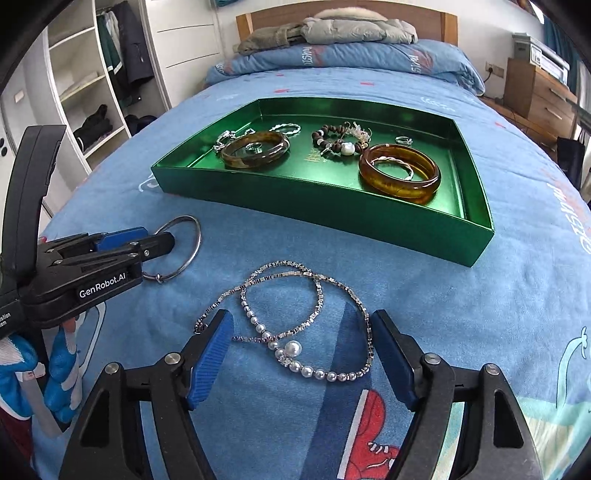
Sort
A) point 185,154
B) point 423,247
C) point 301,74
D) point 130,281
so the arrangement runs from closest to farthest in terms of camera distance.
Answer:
1. point 130,281
2. point 423,247
3. point 185,154
4. point 301,74

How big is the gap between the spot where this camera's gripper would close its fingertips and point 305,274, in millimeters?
24

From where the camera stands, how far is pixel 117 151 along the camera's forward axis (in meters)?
0.468

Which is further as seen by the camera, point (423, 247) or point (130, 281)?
point (423, 247)

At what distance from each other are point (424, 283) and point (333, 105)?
277 mm

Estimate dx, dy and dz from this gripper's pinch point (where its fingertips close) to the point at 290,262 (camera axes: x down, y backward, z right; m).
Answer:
(-0.030, -0.010, -0.008)

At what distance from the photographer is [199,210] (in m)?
0.187

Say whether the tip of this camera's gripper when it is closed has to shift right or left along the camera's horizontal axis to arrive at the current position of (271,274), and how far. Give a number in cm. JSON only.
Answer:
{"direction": "left", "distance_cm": 1.9}

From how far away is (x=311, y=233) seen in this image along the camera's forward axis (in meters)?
0.153

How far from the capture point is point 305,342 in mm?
109

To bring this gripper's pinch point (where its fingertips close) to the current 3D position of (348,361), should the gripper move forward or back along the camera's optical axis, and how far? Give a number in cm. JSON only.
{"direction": "back", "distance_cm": 2.9}

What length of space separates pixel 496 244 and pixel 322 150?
19.2cm

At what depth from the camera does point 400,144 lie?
224 millimetres

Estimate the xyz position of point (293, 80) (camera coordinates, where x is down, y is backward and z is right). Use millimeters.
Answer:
(-573, -603, -27)

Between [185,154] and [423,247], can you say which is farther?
[185,154]

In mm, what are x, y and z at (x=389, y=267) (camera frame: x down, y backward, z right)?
(9, -130, 53)

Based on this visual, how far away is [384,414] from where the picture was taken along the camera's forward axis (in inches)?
3.23

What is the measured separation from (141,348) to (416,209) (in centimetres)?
19.5

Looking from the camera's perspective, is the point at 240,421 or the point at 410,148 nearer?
the point at 240,421

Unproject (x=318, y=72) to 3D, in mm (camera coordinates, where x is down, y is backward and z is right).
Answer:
(-736, -717, 72)

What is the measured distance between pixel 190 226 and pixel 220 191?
0.039m

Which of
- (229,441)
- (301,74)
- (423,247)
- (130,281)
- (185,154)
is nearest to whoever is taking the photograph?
(229,441)

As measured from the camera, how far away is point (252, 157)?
0.680 feet

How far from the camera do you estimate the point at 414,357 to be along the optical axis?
0.070 meters

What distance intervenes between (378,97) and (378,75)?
0.419 meters

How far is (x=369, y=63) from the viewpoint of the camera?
2.594 feet

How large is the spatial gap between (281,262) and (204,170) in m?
0.101
